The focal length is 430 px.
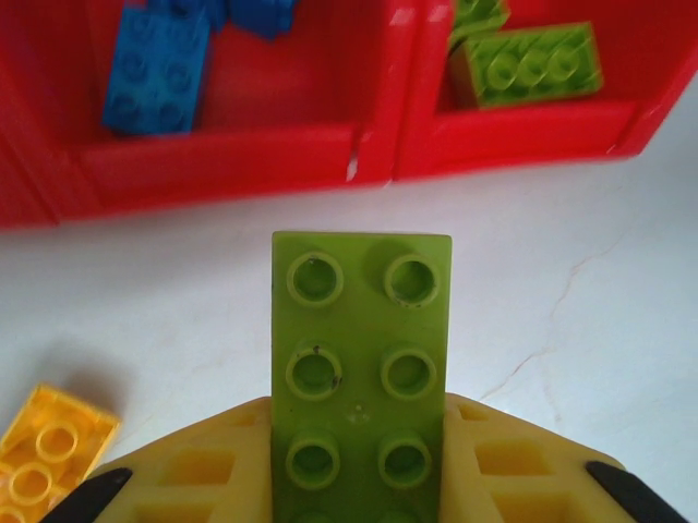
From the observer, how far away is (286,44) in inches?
7.56

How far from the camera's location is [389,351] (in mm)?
73

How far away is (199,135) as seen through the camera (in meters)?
0.14

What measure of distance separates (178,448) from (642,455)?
0.25 metres

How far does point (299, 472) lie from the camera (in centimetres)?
7.3

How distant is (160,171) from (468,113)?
0.11 m

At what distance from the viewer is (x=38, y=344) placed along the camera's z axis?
0.17 m

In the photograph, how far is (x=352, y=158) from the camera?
157 mm

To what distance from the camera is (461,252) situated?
208mm

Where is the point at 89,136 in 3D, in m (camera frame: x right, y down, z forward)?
(-0.093, -0.044, 0.152)

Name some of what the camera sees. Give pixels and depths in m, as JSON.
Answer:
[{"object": "green brick", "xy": [360, 349], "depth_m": 0.074}, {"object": "red tray", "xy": [218, 169], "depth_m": 0.147}, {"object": "yellow brick", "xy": [50, 452], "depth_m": 0.144}]

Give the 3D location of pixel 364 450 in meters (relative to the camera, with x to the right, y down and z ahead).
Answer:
(0.003, 0.033, 0.075)

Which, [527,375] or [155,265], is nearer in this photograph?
[155,265]

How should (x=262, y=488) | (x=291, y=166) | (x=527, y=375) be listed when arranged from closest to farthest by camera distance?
1. (x=262, y=488)
2. (x=291, y=166)
3. (x=527, y=375)

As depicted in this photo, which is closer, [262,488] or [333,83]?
[262,488]

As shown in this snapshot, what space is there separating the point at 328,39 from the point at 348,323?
6.25 inches

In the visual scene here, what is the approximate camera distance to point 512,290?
21.3cm

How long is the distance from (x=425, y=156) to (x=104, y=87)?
0.13m
